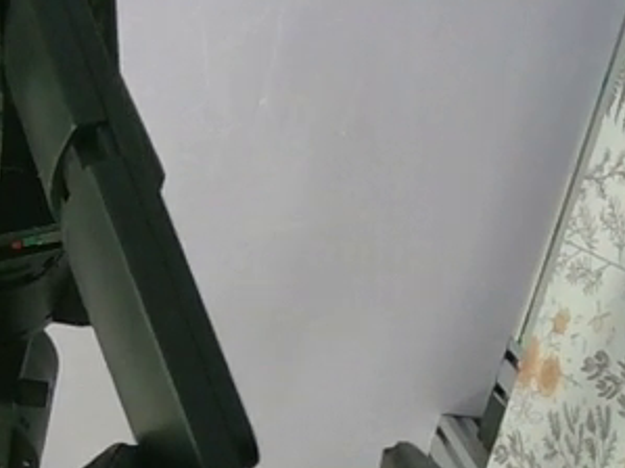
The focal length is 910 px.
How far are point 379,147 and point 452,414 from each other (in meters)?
0.247

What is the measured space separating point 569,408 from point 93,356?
0.368 meters

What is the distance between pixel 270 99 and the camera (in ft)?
2.252

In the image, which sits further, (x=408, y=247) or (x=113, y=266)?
(x=408, y=247)

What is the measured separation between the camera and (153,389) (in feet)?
0.421

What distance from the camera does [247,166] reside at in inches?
27.47

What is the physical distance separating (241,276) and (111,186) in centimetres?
59.1

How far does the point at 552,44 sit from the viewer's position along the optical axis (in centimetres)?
70.9

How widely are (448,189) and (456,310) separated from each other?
10.4 cm

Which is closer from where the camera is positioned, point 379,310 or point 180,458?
point 180,458

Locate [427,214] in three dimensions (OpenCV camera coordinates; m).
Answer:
(0.090, -0.014, 0.732)

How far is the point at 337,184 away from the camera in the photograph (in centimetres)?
71.4

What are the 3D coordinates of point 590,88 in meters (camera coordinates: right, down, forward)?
(0.210, -0.108, 0.717)

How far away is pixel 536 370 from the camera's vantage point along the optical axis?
0.638 metres

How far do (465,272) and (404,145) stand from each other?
0.392 ft

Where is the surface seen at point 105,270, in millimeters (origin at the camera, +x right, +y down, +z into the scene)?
(-31, 6, 136)

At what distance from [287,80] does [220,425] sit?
579 mm

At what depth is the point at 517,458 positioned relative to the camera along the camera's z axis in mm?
638

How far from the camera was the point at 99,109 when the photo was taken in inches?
5.39

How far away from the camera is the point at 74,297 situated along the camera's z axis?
0.325 m

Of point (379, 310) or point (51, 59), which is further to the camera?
point (379, 310)
